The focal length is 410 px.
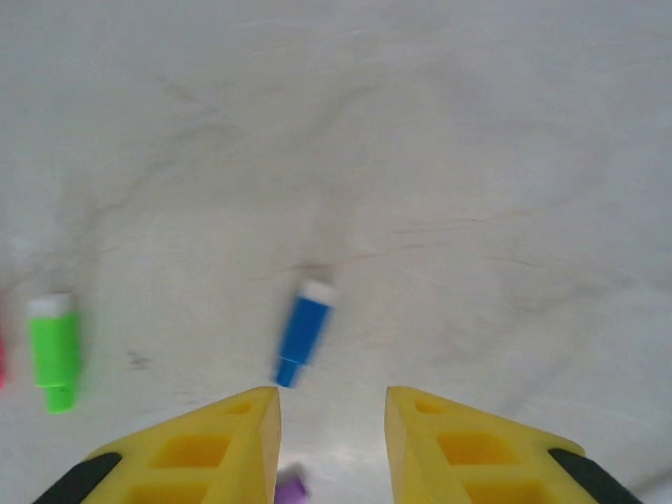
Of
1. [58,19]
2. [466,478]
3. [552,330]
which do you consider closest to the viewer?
[466,478]

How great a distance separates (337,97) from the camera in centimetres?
15.3

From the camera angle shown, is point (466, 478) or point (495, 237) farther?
point (495, 237)

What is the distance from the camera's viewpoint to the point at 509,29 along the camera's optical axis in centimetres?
15.7

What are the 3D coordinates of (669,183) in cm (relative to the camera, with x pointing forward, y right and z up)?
(17.1, 14.2, 2.9)

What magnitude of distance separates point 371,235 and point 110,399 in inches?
4.67

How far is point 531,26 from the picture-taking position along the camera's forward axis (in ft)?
0.518

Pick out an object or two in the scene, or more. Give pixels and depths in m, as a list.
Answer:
- blue cap (302,331): 0.152 m
- green cap (55,350): 0.142 m
- purple cap (292,488): 0.163 m

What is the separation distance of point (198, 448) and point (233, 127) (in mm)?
113

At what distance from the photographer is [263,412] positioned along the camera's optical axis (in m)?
0.076

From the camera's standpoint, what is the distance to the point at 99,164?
14.7cm

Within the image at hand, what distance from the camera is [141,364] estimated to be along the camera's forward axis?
157mm

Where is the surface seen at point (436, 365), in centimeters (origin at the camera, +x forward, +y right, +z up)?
(17.0, 4.4, -4.6)

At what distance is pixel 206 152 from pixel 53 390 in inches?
3.96

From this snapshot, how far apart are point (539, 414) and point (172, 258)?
166 millimetres

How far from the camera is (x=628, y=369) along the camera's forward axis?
17.9cm

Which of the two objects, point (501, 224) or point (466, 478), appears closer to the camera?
point (466, 478)

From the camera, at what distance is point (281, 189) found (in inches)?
6.10
